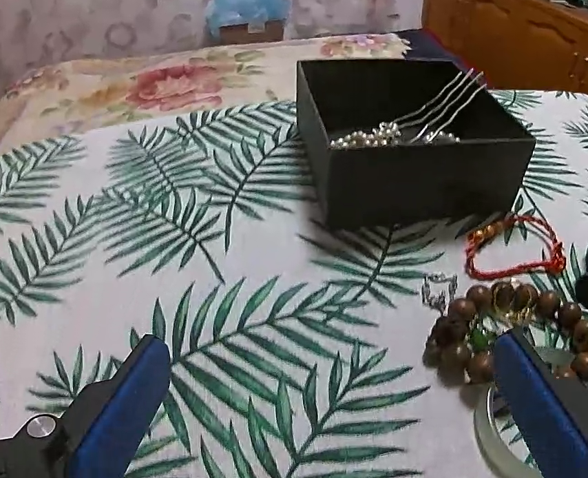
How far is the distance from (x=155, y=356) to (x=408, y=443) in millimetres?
108

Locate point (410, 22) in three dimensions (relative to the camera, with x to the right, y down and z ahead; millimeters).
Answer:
(633, -1208, 2078)

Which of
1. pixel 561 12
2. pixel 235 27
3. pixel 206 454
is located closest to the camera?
pixel 206 454

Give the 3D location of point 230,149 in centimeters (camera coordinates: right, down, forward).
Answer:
(-4.8, -6.5, 30.7)

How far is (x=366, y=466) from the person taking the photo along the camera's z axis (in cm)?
14.7

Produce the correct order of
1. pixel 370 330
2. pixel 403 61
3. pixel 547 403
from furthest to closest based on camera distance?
pixel 403 61 > pixel 370 330 > pixel 547 403

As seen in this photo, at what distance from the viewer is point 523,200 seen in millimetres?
262

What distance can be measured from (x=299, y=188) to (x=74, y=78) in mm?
1169

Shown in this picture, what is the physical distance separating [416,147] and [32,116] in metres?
1.068

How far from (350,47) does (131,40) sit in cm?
116.1

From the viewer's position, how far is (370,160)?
211mm

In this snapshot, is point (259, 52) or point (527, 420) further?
point (259, 52)

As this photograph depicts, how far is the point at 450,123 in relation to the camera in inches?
12.36

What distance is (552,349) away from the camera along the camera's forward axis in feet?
0.576

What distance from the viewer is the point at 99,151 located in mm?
313

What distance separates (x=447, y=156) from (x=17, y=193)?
1.004ft

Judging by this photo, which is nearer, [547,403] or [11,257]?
[547,403]

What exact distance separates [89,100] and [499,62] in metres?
1.611

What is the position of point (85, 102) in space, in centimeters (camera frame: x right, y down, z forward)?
(-57.8, -36.0, 101.4)

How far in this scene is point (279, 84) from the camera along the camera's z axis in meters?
1.087

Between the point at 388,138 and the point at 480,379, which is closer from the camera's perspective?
the point at 480,379

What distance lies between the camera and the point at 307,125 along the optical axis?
27.2 cm

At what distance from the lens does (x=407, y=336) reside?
191 millimetres
